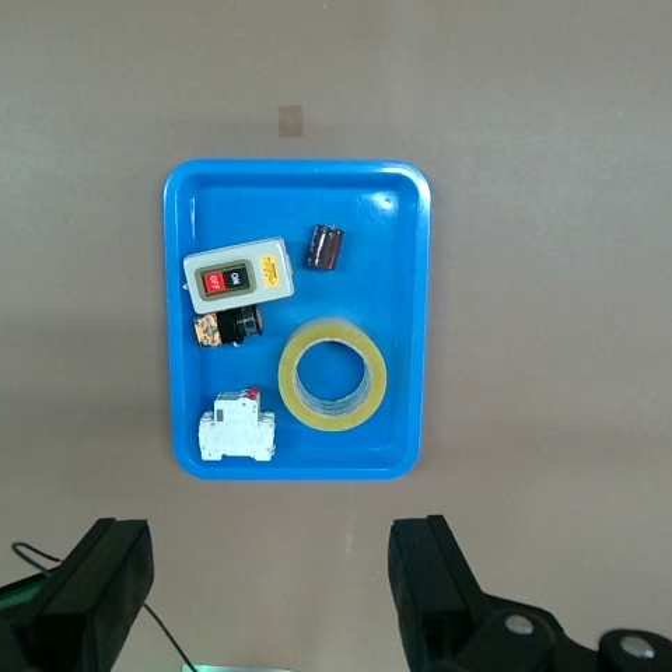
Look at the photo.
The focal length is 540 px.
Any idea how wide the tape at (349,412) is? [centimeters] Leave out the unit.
11

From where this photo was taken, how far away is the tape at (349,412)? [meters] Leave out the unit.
0.56

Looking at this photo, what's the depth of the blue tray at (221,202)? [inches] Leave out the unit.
22

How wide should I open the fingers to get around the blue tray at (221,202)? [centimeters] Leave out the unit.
26

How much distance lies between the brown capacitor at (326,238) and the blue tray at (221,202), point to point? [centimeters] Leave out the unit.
12

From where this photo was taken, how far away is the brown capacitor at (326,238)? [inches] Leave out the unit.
21

